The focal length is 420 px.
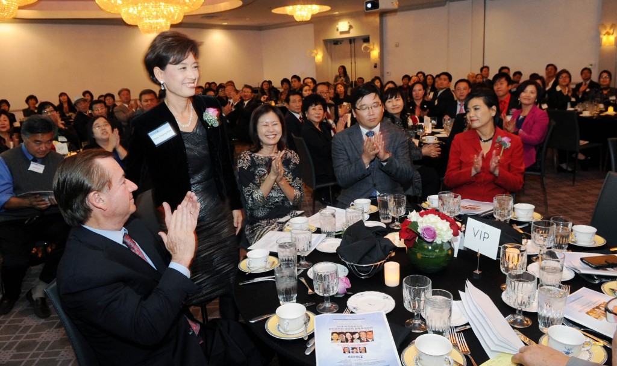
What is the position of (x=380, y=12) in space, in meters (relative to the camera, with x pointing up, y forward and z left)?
(6.02, 14.85, -2.54)

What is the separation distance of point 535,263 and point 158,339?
1.52m

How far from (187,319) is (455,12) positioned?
1408cm

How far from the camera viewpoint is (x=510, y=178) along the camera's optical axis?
2951mm

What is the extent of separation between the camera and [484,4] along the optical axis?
42.5 ft

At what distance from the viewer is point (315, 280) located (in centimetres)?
157

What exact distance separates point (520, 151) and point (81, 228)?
9.41ft

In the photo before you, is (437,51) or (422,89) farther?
(437,51)

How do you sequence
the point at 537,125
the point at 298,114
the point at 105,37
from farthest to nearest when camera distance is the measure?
the point at 105,37 > the point at 298,114 > the point at 537,125

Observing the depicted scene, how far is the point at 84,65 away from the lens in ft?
44.5

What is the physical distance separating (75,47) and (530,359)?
15305mm

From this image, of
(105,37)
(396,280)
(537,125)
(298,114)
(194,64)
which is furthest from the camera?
(105,37)

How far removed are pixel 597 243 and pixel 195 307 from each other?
110 inches

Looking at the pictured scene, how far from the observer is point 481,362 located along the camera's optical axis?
1.22 metres

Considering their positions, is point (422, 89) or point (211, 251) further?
point (422, 89)

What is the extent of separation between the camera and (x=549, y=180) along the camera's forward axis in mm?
6520

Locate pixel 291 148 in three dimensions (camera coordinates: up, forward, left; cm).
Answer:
(30, 369, 14)

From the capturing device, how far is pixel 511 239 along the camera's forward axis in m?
1.87

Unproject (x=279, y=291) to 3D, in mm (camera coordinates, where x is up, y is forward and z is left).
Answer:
(-408, 1592, 110)

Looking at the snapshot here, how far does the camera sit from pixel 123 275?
4.68 ft

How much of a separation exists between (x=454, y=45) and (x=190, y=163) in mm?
13233

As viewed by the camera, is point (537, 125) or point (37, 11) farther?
point (37, 11)

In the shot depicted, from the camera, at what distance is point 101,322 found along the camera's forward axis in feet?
4.45
